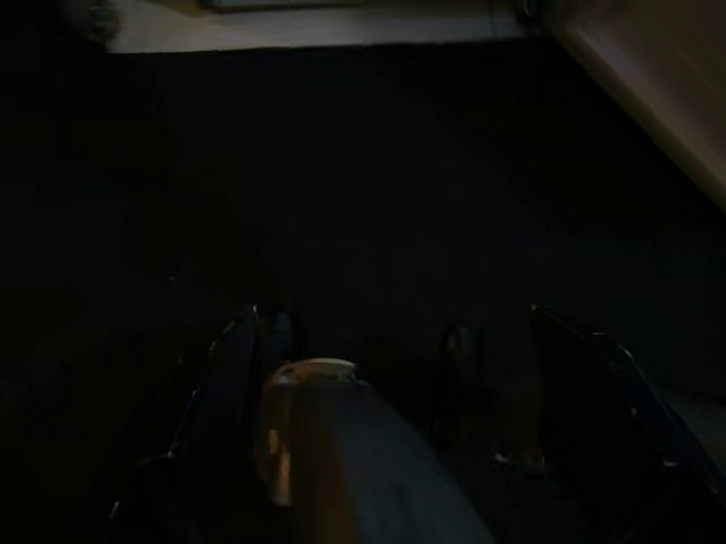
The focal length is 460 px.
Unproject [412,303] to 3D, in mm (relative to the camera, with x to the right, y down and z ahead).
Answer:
(64, 46, 654)

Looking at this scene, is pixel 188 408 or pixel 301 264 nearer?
pixel 188 408

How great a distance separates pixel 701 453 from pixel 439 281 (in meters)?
0.606

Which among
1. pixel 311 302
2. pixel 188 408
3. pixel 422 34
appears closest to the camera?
pixel 188 408

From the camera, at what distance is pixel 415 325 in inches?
25.51

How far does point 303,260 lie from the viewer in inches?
25.24

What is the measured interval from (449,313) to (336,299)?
162mm

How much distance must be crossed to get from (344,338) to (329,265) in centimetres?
10.2

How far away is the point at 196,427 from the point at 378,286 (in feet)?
1.910

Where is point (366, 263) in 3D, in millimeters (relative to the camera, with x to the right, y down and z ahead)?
(0, -11, 656)

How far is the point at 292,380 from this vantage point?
1.136 ft

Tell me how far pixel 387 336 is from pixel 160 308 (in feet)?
0.987

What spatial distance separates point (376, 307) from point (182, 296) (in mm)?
258

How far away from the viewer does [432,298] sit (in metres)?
0.660

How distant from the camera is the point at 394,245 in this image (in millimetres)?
669

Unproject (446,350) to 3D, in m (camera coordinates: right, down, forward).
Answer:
(0.108, 0.109, 0.629)

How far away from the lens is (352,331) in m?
0.633

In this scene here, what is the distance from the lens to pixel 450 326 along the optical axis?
25.67 inches

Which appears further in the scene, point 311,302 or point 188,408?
point 311,302

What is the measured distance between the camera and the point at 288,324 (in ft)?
2.027

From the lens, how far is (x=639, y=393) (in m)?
0.074

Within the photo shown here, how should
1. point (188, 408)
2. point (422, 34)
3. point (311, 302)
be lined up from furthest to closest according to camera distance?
1. point (422, 34)
2. point (311, 302)
3. point (188, 408)

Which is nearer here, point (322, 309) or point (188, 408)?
point (188, 408)
